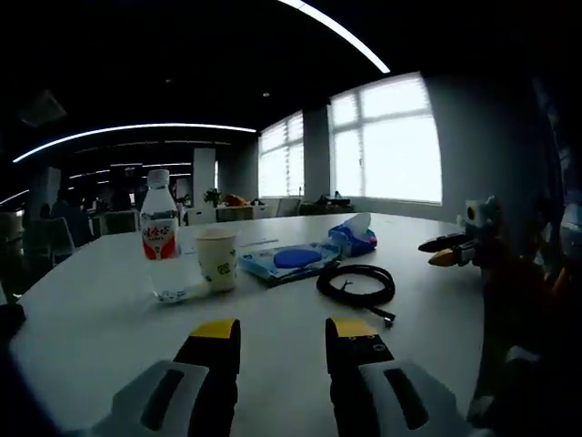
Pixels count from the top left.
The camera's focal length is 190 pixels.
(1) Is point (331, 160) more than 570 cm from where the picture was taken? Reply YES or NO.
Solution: NO.
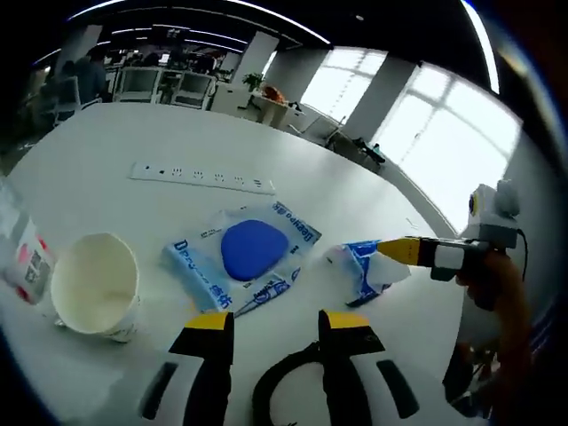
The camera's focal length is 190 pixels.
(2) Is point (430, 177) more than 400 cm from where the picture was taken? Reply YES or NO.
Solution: NO.
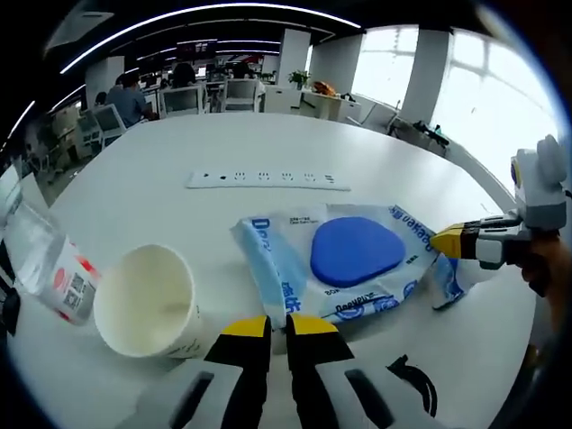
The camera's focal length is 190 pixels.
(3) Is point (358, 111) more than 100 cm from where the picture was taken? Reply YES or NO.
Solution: YES.
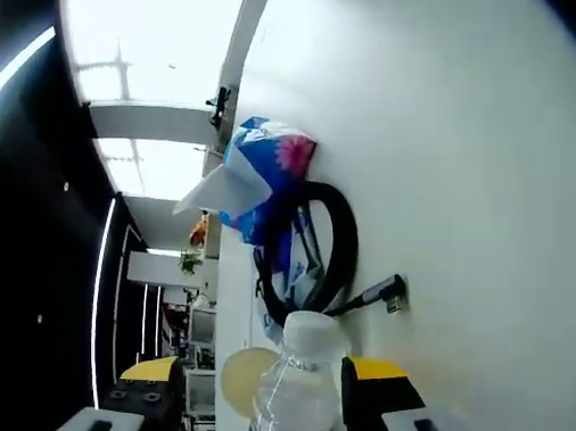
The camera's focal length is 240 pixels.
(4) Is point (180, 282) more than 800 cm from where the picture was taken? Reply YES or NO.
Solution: NO.
